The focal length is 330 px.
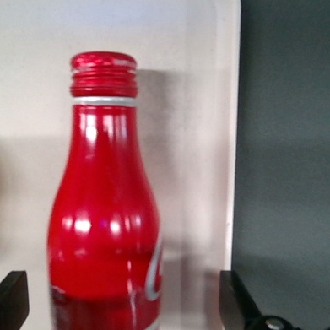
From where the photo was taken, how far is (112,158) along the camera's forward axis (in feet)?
0.422

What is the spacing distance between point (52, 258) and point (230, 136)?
0.102m

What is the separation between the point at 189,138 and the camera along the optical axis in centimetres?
16.9

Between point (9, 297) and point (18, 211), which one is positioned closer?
point (9, 297)

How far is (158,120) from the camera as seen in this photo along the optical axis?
168mm

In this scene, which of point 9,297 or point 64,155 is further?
point 64,155

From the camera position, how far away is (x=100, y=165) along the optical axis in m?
0.128

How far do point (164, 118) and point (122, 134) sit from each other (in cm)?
4.3

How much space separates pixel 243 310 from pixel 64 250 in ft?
0.230

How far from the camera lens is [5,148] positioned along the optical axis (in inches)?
6.86

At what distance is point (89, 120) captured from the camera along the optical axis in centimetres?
12.7

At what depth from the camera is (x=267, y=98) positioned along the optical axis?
0.167 metres

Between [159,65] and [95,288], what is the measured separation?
110mm

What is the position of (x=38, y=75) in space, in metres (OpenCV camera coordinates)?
(-0.068, -0.048, 0.169)

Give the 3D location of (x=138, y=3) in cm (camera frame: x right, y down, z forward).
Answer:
(-1.4, -8.2, 16.2)

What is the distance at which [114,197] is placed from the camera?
128 millimetres

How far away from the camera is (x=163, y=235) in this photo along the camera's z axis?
175mm

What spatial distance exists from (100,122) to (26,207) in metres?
0.083

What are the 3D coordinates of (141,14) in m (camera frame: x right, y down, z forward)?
(-0.012, -0.076, 0.163)

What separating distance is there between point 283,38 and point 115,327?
0.154 m

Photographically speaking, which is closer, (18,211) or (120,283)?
(120,283)
